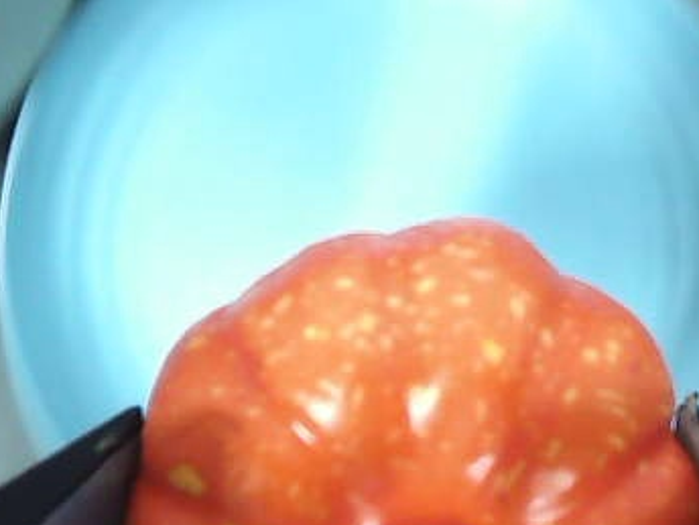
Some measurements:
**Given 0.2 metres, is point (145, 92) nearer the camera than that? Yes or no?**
no

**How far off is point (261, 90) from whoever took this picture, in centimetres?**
Depth: 26.6 centimetres.

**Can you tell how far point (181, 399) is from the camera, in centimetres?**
It's 11.0 centimetres away.

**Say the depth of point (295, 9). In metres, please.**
I'd estimate 0.263 metres.

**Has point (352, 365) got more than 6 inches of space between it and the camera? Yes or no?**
no

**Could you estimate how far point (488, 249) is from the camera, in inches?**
I'd estimate 4.4 inches.

